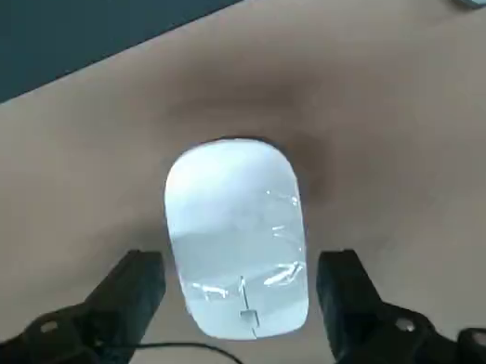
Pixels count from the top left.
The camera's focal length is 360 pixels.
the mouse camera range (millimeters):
151
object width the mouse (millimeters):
59
